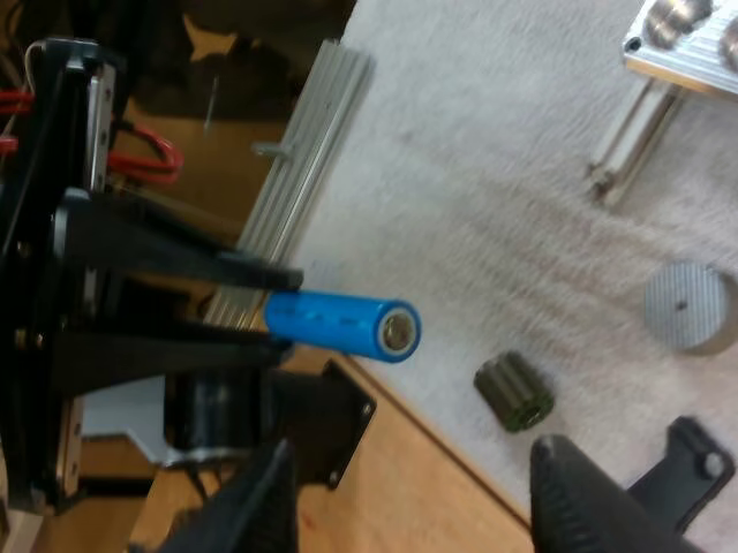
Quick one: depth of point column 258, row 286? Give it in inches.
about 9.5 inches
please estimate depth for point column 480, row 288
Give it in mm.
about 539 millimetres
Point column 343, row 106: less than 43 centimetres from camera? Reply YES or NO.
NO
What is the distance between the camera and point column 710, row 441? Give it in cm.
about 39.3 centimetres
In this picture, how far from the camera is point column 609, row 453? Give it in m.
about 0.438 metres
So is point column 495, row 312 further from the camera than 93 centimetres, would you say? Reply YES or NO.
NO
